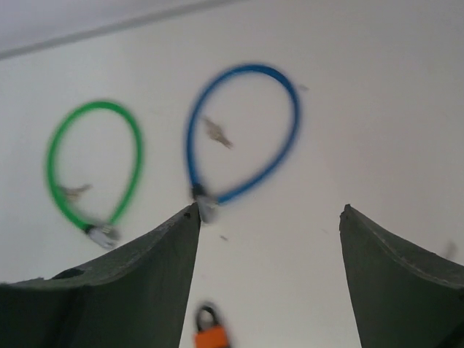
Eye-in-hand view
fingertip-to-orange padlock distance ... 334 millimetres
